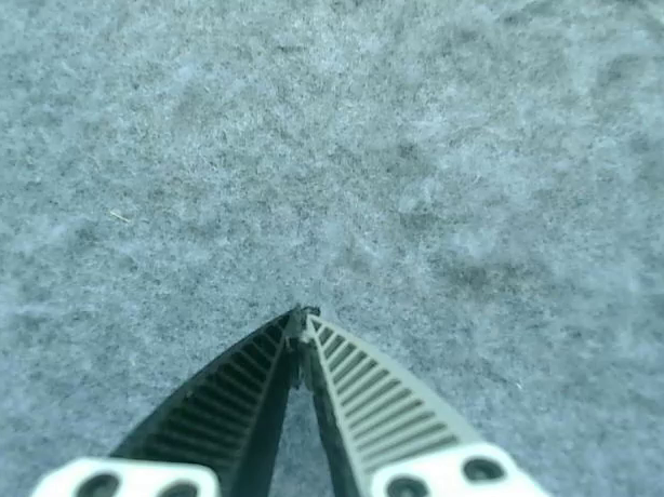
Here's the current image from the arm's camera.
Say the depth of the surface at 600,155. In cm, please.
The camera is 14.2 centimetres from the surface at 600,155.
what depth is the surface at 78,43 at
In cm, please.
I'd say 15.1 centimetres.
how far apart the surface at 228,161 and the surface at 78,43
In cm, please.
That's roughly 6.1 centimetres.
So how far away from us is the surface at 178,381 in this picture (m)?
It's 0.138 metres away.
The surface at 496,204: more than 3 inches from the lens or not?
yes
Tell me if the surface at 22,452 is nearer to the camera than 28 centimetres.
yes
